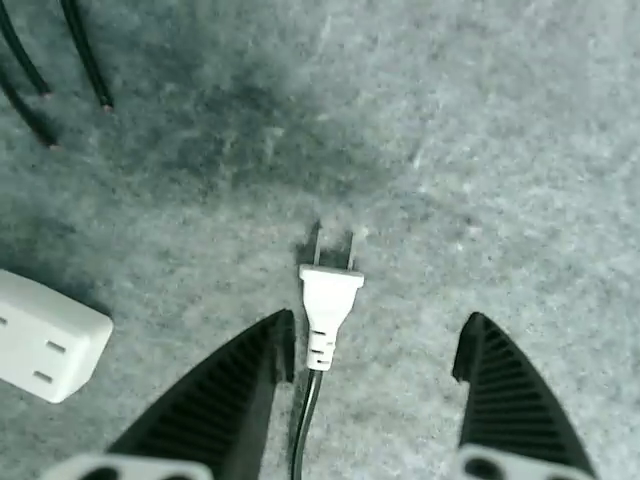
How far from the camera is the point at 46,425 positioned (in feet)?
0.570

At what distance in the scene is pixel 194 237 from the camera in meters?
0.167

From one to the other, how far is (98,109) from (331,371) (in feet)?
0.423

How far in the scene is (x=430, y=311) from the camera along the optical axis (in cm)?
17.4

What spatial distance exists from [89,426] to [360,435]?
0.105 meters

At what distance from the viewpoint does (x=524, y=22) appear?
16.5cm

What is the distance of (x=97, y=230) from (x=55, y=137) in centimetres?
3.6

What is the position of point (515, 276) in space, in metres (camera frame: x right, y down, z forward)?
(0.071, 0.014, 0.174)

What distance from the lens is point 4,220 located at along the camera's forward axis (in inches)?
6.45

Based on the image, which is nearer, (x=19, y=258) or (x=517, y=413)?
(x=517, y=413)

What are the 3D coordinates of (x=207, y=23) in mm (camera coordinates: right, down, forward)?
(-43, -76, 159)

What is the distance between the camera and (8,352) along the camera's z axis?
15.0 centimetres

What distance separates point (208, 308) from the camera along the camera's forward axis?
0.171m

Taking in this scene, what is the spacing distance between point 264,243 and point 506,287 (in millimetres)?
94

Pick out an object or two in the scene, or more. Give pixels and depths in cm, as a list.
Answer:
- white socket block [46,345]: 15.0 cm
- white two-prong plug [329,290]: 16.1 cm

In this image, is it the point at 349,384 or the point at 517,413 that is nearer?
the point at 517,413

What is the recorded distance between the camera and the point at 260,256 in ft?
0.554
